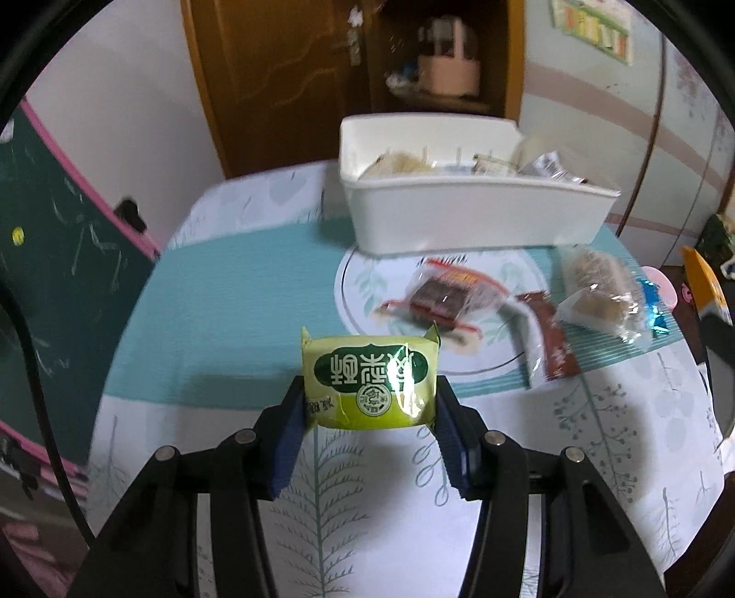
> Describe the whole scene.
A black two-fingered gripper holds a small packaged item above a table with a leaf-patterned cover. Behind it, a few wrapped snacks lie near a white bin with more items inside. A dark board with a pink edge stands to the left, and brown wooden furniture or a door is in the background.
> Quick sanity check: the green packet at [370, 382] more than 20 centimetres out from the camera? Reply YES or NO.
NO.
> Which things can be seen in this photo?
A packet held in a black gripper, a white bin, several wrapped snacks, a table with a patterned cover, a dark green board and a wooden door.
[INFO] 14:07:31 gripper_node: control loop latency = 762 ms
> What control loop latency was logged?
762 ms
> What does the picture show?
It shows a gripper holding a small wrapped packet over a table where other packaged snacks sit in front of an open bin.
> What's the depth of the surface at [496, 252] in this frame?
Approx. 26.5 centimetres.
